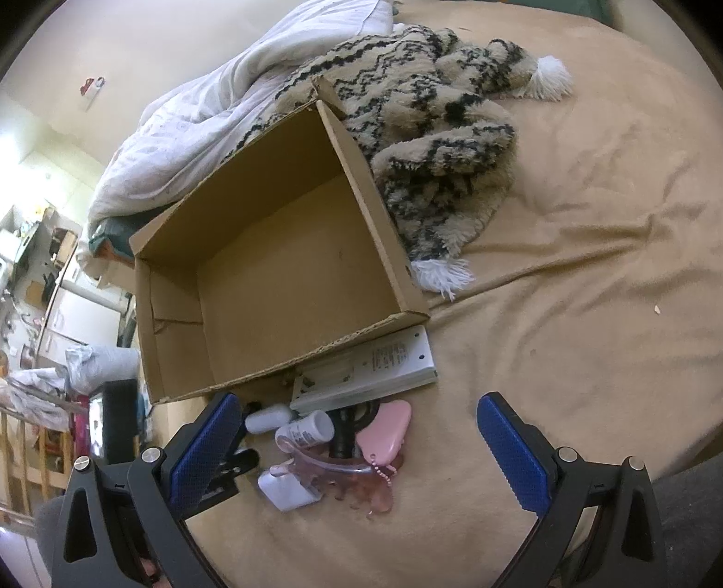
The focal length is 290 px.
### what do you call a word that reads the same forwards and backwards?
a palindrome

### What's farther from the viewpoint: the white duvet at (214, 116) or the spot at pixel (281, 128)?
the white duvet at (214, 116)

### i need the depth for the tan bed cover at (584, 251)
(in centimetres) A rough figure will do.
approx. 18 cm

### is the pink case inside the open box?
No, it's lying outside the box.

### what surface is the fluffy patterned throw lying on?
a bed with a tan cover

### In terms of depth, which comes first from the camera: the box at (269, 280) or the patterned fluffy blanket at (436, 122)?
the patterned fluffy blanket

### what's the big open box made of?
It looks like brown cardboard.

